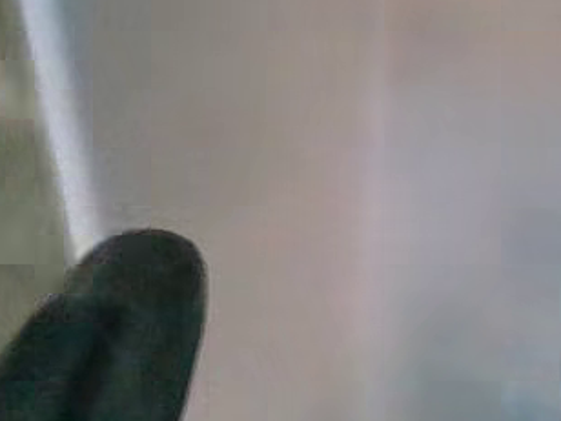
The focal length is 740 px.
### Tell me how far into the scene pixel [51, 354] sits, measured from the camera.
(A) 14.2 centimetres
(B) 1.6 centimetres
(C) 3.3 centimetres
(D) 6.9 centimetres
D

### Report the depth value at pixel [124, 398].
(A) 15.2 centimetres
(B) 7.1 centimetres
B

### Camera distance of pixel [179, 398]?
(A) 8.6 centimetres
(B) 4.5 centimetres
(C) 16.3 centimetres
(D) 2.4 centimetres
A

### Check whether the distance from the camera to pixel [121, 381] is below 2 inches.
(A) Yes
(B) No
B

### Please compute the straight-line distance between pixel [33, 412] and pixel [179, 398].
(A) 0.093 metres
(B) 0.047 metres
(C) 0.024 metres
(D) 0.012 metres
C

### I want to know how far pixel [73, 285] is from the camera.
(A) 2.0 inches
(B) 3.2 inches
B

